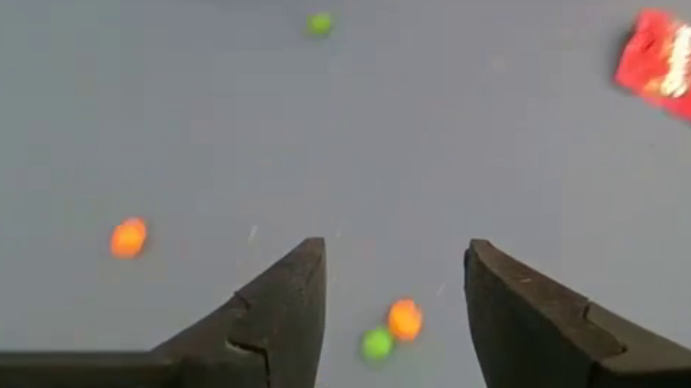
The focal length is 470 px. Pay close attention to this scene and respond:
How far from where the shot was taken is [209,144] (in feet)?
0.814

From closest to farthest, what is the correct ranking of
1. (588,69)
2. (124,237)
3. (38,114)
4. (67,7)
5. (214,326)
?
(214,326) → (124,237) → (38,114) → (67,7) → (588,69)

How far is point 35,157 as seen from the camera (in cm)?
22.9

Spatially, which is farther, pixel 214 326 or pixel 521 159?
pixel 521 159

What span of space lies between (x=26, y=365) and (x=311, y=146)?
8.92 inches

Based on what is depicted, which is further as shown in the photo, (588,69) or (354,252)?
(588,69)

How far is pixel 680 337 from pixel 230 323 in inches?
10.87

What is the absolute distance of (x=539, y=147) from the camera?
28.6cm

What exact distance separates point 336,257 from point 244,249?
4.5 centimetres

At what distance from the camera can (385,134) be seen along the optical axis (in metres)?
0.270

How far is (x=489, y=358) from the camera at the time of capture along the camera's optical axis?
0.301ft

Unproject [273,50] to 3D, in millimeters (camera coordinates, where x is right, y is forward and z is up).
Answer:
(-43, 280, 86)

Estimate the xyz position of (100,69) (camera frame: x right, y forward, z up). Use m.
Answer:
(-0.133, 0.254, 0.068)

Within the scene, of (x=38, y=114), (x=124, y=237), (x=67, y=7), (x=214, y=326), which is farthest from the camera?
(x=67, y=7)

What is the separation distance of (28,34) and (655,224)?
0.376 metres

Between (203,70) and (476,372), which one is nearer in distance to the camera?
(476,372)

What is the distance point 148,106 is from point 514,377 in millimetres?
230

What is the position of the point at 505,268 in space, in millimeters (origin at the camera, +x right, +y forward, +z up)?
(30, 89, -14)

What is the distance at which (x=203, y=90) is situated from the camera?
10.25 inches

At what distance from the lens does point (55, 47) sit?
0.837 feet

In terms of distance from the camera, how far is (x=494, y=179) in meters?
0.271

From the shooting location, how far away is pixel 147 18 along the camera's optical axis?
273 mm

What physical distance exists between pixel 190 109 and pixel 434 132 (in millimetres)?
139
